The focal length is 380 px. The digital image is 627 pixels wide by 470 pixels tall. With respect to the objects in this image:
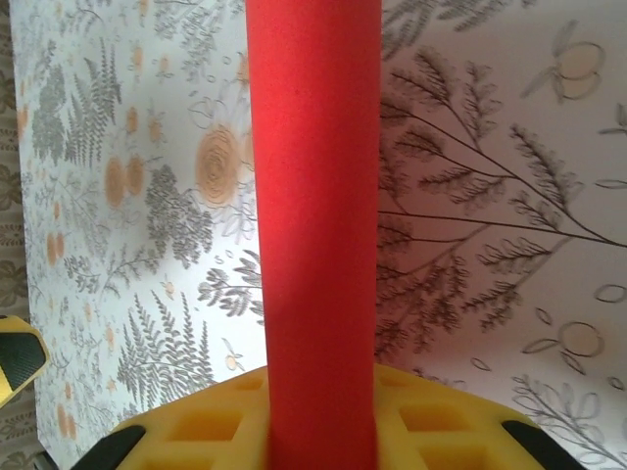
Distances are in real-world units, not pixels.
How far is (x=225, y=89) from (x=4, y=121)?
0.563 meters

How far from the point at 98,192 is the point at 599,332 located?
35.6 centimetres

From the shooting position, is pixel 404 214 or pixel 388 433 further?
pixel 404 214

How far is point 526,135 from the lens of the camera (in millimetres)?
102

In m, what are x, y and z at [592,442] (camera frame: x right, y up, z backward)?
(0.070, -0.052, -0.096)

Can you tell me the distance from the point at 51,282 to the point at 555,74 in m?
0.531

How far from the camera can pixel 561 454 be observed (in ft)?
0.177

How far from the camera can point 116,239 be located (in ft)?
1.004

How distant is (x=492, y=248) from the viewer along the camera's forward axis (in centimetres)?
11.0

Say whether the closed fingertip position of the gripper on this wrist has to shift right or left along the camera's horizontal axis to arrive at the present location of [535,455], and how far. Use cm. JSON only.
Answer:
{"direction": "right", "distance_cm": 3.0}

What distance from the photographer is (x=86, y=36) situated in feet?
1.094

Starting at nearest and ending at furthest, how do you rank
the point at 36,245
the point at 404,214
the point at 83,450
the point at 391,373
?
the point at 391,373 < the point at 404,214 < the point at 83,450 < the point at 36,245

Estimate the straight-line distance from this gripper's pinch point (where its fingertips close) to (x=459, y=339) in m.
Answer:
0.050

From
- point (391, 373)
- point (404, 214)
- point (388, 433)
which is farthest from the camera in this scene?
point (404, 214)

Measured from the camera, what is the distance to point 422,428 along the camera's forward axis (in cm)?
7.1

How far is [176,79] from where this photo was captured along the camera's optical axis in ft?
0.751

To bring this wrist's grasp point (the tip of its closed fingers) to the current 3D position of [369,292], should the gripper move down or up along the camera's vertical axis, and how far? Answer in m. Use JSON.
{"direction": "up", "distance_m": 0.026}

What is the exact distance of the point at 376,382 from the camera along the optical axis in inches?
3.08

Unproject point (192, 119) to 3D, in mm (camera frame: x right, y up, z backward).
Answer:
(-71, 66, -218)

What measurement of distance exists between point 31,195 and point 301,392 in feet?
1.939

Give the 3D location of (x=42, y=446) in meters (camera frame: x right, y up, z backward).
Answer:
(-0.418, -0.323, -0.578)

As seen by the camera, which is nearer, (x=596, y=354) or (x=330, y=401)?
(x=330, y=401)

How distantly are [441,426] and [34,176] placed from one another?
0.581m

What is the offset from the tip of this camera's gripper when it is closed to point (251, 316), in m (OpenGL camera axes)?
(-0.033, -0.005, -0.095)

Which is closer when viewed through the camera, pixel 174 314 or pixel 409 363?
pixel 409 363

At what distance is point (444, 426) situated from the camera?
0.231 feet

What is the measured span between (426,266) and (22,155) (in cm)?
62.2
